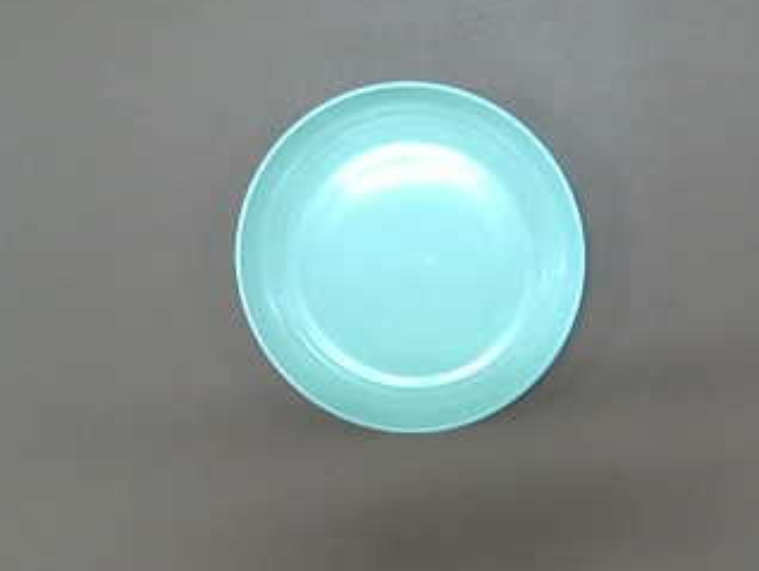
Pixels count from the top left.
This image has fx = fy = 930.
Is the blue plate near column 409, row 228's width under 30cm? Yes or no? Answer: Yes.
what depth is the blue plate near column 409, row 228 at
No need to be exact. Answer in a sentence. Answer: The camera is separated from the blue plate near column 409, row 228 by 54cm.
